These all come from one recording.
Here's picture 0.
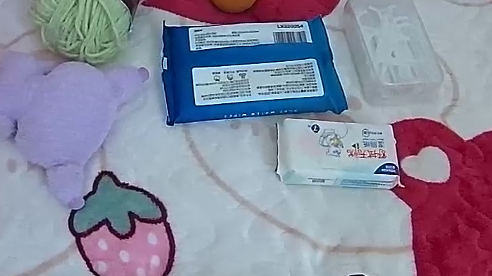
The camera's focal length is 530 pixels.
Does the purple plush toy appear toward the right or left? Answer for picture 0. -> left
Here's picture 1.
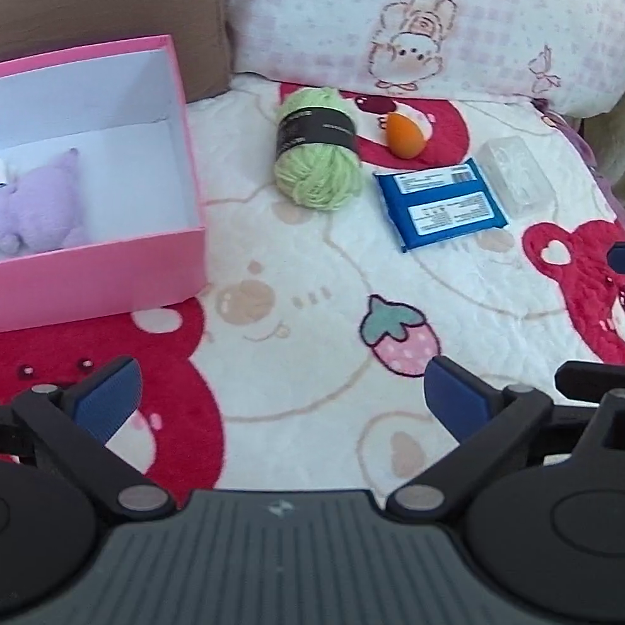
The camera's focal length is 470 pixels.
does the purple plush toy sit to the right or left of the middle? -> left
